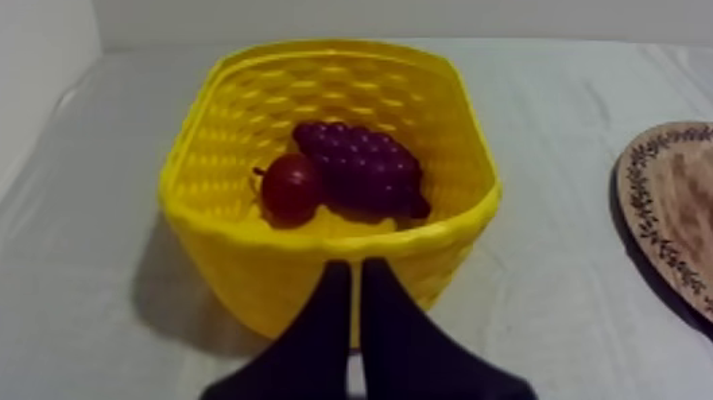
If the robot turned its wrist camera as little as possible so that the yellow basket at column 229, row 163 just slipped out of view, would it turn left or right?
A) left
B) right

B

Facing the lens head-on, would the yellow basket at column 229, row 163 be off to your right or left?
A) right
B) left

A

